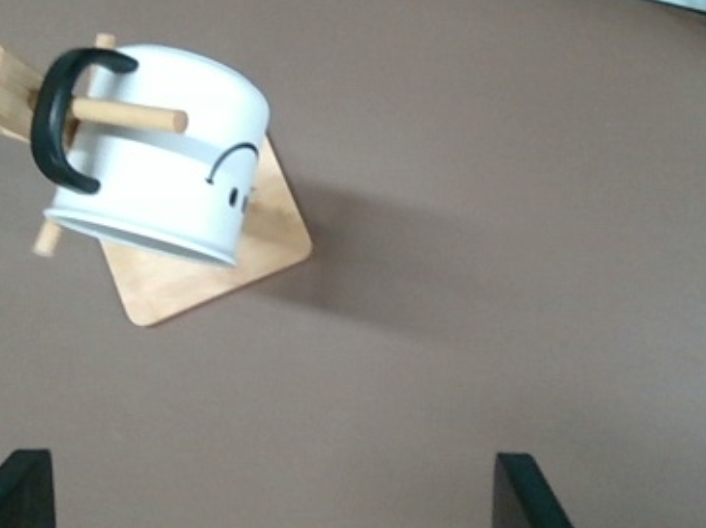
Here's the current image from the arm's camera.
What 3D move, in the hand's own frame, puts the fingertips on the cup? Use a full sentence. -> The three-part move needed to put the fingertips on the cup is 6.8 centimetres left, 5.8 centimetres up and 16.7 centimetres forward.
